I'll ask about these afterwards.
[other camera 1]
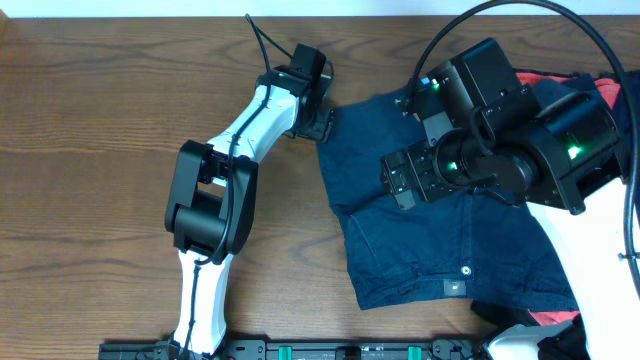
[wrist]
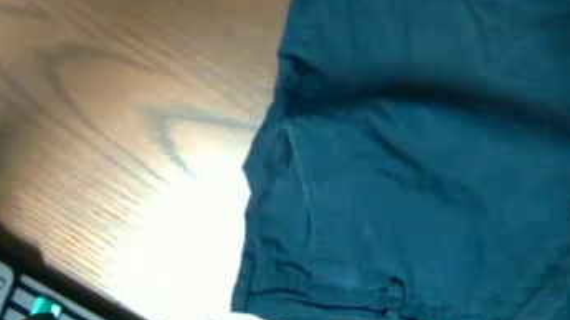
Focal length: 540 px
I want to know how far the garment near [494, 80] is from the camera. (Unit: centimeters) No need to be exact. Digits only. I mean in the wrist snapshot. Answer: 38
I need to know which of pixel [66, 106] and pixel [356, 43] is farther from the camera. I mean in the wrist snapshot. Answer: pixel [66, 106]
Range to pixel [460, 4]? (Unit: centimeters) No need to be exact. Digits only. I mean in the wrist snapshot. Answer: 39
